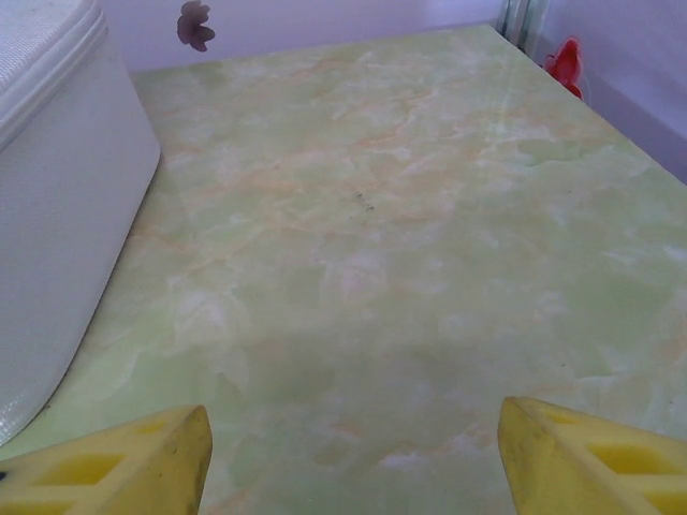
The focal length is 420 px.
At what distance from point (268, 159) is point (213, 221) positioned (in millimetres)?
63

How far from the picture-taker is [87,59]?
19.6 centimetres

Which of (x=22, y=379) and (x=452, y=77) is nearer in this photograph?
(x=22, y=379)

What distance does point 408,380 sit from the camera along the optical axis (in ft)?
0.56

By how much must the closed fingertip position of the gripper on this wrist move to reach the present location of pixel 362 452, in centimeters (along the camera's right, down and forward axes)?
(0.4, 3.4, 5.9)

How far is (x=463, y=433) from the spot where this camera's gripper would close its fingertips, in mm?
80

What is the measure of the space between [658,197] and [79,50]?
310mm

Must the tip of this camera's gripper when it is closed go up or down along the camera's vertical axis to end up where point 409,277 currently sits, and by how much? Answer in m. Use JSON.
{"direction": "up", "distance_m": 0.027}

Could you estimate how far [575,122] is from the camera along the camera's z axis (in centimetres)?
29.0

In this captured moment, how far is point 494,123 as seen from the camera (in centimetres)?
29.2

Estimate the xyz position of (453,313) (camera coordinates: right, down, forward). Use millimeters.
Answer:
(49, 25, 190)

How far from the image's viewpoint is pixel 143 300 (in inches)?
7.88

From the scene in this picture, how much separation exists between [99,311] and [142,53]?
0.29 m

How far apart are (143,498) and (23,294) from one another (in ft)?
0.41

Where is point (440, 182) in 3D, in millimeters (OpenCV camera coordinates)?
(57, -45, 251)

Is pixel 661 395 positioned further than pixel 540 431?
Yes

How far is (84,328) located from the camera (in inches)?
7.32

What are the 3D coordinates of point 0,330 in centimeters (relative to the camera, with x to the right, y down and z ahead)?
(-12.1, 2.5, 14.5)

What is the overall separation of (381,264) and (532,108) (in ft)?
0.62

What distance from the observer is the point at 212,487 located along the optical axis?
0.14 metres

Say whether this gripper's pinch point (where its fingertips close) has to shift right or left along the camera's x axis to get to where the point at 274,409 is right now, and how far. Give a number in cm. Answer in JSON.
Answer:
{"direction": "left", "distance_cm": 3.0}

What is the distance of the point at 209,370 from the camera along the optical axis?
0.17m

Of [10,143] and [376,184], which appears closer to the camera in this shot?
[10,143]

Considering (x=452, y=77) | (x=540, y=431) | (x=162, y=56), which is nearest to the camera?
(x=540, y=431)

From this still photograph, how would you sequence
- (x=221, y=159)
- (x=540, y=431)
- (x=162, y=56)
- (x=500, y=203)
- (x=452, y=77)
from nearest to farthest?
1. (x=540, y=431)
2. (x=500, y=203)
3. (x=221, y=159)
4. (x=452, y=77)
5. (x=162, y=56)

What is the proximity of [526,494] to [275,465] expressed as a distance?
0.10 meters

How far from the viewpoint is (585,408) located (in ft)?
0.52
